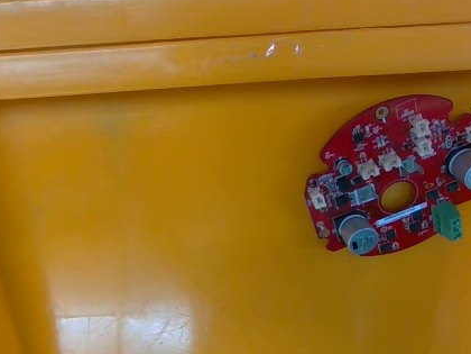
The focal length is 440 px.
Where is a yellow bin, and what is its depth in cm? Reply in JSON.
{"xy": [129, 124], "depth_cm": 22.0}
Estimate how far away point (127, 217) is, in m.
0.241
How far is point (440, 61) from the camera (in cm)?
15.0
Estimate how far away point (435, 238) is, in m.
0.250
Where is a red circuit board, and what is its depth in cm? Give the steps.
Position in the image: (389, 127)
Edges: (314, 174), (450, 174)
Apparent size = 450 - 314 = 136 px
Actual size ≈ 6.9 cm
Depth = focal length * actual size / apparent size = 440 * 6.9 / 136 = 22.3 cm
